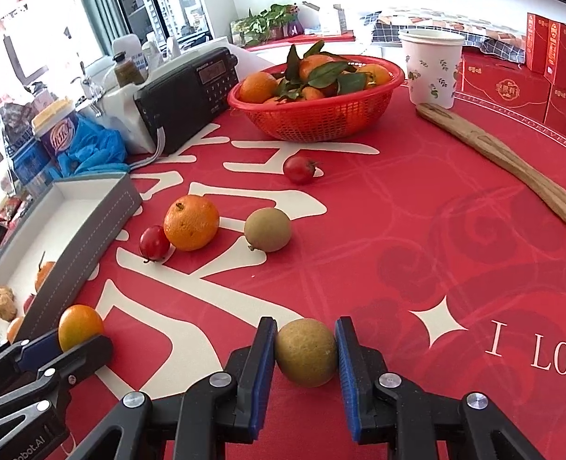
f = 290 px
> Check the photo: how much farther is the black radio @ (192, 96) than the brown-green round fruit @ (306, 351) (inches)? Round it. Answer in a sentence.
Depth-wise, the black radio @ (192, 96) exceeds the brown-green round fruit @ (306, 351) by 8 inches.
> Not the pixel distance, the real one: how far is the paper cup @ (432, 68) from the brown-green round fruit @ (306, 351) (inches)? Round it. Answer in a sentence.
The actual distance between the paper cup @ (432, 68) and the brown-green round fruit @ (306, 351) is close to 11 inches.
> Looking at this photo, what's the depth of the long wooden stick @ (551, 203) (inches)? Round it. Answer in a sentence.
The long wooden stick @ (551, 203) has a depth from the camera of 5 inches.
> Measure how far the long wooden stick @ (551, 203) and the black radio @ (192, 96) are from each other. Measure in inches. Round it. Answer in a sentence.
distance from the long wooden stick @ (551, 203) to the black radio @ (192, 96) is roughly 15 inches
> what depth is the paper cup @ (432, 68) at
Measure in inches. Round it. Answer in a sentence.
The paper cup @ (432, 68) has a depth from the camera of 9 inches.
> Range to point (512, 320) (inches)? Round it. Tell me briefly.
The camera is separated from point (512, 320) by 4 inches.
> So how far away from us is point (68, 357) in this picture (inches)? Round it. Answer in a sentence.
From the viewpoint of this photo, point (68, 357) is 4 inches away.
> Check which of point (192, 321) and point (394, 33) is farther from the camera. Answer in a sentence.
Between point (192, 321) and point (394, 33), the greater distance from the camera belongs to point (394, 33).
